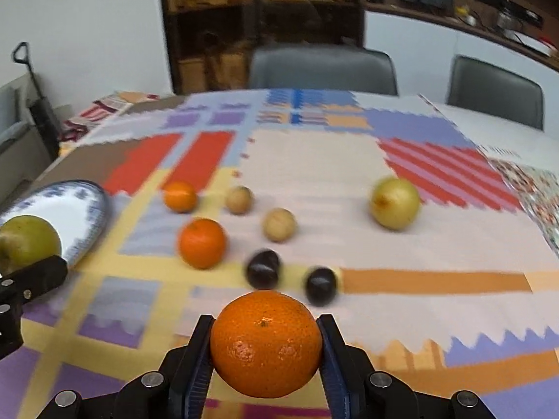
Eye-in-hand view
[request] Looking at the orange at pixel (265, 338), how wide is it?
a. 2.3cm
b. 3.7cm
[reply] b. 3.7cm
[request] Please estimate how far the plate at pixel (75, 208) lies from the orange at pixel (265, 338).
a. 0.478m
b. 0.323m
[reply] b. 0.323m
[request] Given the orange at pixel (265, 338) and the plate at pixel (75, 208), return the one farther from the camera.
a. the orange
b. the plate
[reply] b. the plate
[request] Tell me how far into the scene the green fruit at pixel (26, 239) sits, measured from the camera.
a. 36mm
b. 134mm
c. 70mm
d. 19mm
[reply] b. 134mm
